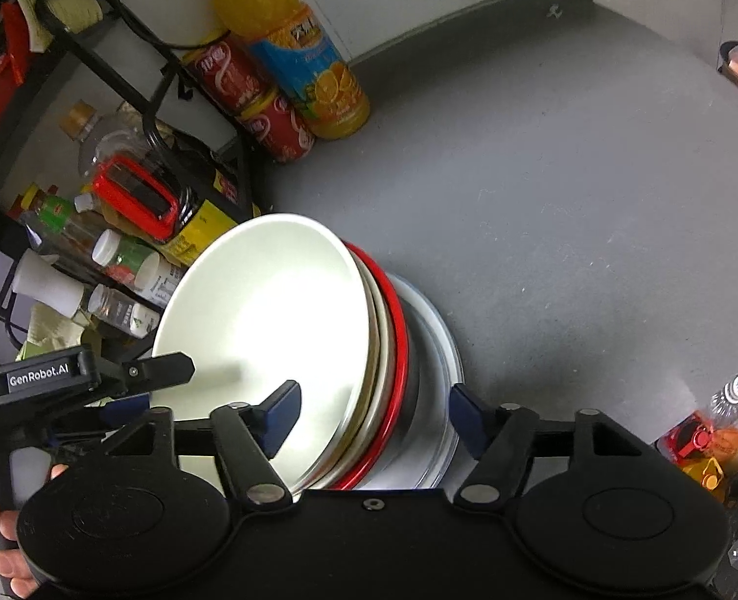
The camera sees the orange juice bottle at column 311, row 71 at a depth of 31.2 cm.
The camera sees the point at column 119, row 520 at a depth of 4.0 cm.
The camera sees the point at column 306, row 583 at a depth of 3.7 cm.
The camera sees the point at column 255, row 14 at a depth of 24.4 cm.
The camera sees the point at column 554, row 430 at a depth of 8.0 cm.
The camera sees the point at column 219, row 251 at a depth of 18.5 cm.
